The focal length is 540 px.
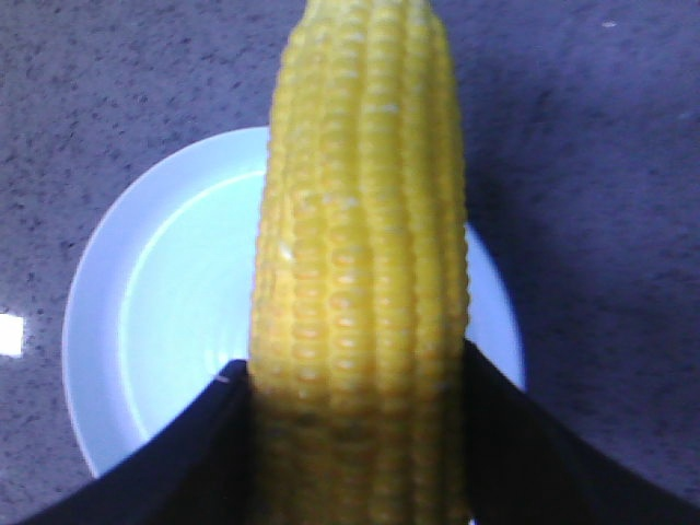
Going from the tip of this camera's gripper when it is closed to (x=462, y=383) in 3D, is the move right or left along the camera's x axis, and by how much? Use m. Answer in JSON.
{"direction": "right", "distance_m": 0.019}

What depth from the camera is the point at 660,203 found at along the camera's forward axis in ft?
0.668

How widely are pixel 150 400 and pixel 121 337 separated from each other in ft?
0.099

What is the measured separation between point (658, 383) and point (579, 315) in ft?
0.118

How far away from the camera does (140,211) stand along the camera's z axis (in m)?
0.232

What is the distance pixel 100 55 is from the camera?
10.18 inches

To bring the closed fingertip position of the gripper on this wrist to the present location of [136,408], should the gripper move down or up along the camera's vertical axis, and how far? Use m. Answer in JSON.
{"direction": "down", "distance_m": 0.037}

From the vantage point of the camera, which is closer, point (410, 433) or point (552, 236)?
point (410, 433)

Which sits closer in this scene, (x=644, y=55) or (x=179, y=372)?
(x=644, y=55)

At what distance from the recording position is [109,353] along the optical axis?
0.235m

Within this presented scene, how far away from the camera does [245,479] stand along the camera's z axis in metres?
0.102

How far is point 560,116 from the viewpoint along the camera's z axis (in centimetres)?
21.3

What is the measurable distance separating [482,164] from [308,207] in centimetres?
13.8

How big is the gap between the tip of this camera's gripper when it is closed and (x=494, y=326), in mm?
94

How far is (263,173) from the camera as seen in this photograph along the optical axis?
0.755 ft

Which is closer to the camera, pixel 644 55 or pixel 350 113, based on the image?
pixel 350 113

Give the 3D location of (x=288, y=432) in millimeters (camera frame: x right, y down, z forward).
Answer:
(-10, 31, 93)

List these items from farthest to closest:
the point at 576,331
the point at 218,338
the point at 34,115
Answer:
the point at 34,115 → the point at 218,338 → the point at 576,331

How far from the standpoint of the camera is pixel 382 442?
90mm

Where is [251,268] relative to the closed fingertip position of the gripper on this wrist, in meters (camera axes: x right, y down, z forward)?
(-0.044, -0.024, 0.115)

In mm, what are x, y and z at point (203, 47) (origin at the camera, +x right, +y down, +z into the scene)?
(-65, -92, 248)

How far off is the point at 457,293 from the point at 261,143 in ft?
0.461

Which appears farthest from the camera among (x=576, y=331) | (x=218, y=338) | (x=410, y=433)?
(x=218, y=338)

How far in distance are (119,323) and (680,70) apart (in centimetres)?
24.9

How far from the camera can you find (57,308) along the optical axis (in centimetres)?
25.3

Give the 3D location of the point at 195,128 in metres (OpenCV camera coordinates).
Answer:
(-0.069, -0.055, 0.245)

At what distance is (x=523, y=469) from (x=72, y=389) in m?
0.206
